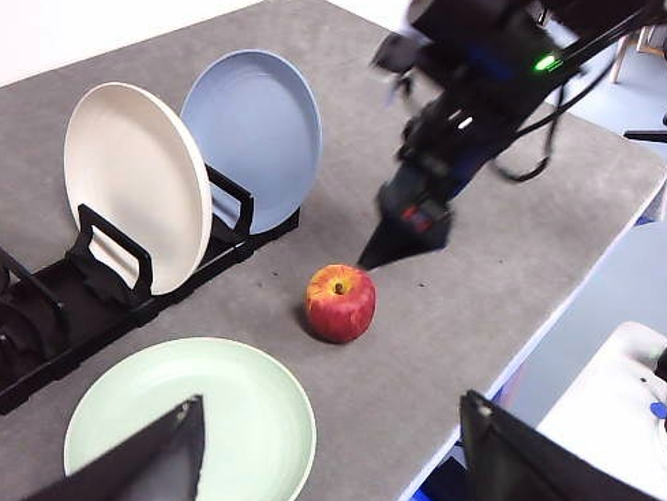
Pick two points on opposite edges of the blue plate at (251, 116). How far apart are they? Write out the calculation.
Actual size ≈ 18.7 cm
Edges: (217, 60), (304, 197)
Size in pixels = √((304 - 217)² + (197 - 60)²) = 162 px
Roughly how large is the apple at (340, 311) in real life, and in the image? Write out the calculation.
Actual size ≈ 7.6 cm
Edges: (340, 265), (340, 341)
Size in pixels = 341 - 265 = 76 px
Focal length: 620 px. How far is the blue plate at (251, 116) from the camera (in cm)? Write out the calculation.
Depth = focal length · actual size / size in pixels = 620 · 18.7 / 162 = 71.6 cm
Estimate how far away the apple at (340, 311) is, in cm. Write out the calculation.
Depth = focal length · actual size / size in pixels = 620 · 7.6 / 76 = 62.0 cm
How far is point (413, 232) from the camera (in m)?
0.514
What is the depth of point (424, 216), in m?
0.500
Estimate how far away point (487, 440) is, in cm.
11.4
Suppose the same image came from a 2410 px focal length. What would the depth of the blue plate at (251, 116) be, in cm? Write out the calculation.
Depth = focal length · actual size / size in pixels = 2410 · 18.7 / 162 = 278.2 cm
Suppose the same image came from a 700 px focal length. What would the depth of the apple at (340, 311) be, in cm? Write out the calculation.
Depth = focal length · actual size / size in pixels = 700 · 7.6 / 76 = 70.0 cm
